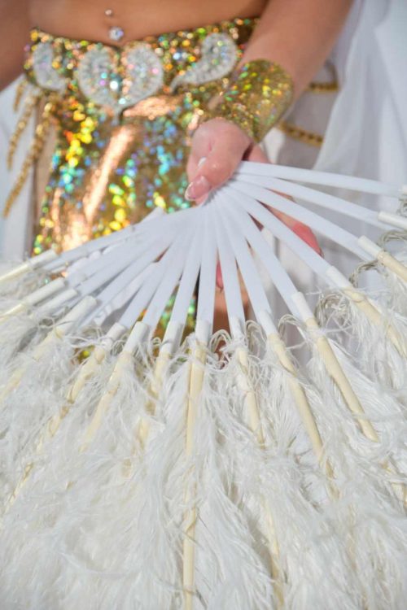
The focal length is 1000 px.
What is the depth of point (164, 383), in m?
0.875
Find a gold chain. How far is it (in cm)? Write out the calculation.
Pixel: (32, 154)
Endpoints: (4, 217), (53, 97)
Apparent size = √((53 - 4)² + (217 - 97)²) = 130 px
True size ≈ 16.1 cm
Depth = focal length · true size / apparent size = 1000 · 16.1 / 130 = 123.8 cm
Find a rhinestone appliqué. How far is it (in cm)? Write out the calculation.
Pixel: (120, 76)
Endpoints: (77, 80), (163, 71)
Apparent size = √((163 - 77)² + (80 - 71)²) = 86 px
True size ≈ 10.0 cm
Depth = focal length · true size / apparent size = 1000 · 10.0 / 86 = 116.3 cm
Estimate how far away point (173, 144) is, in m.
1.159
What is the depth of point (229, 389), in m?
0.863
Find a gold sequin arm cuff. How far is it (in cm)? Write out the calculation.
Pixel: (256, 98)
Endpoints: (233, 122), (283, 68)
Apparent size = √((283 - 233)² + (122 - 68)²) = 74 px
True size ≈ 7.9 cm
Depth = focal length · true size / apparent size = 1000 · 7.9 / 74 = 106.8 cm
